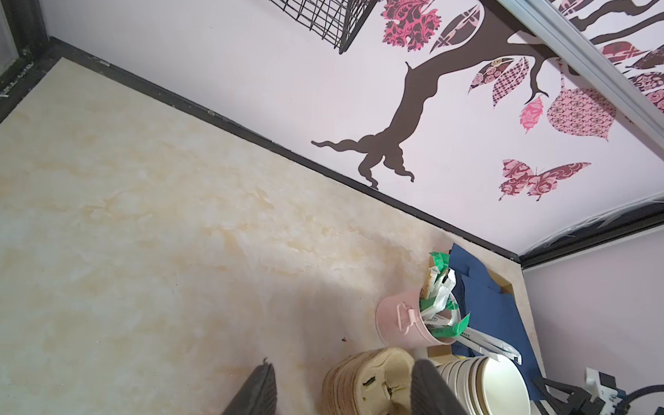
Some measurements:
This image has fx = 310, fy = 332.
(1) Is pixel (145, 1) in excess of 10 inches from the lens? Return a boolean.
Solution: True
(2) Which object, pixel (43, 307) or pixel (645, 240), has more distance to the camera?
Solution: pixel (645, 240)
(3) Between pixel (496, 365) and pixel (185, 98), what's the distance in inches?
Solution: 25.3
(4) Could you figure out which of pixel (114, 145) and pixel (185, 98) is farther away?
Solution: pixel (185, 98)
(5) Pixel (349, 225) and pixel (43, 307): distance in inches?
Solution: 17.9
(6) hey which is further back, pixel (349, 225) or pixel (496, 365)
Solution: pixel (349, 225)
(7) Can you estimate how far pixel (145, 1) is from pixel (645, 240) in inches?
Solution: 43.3
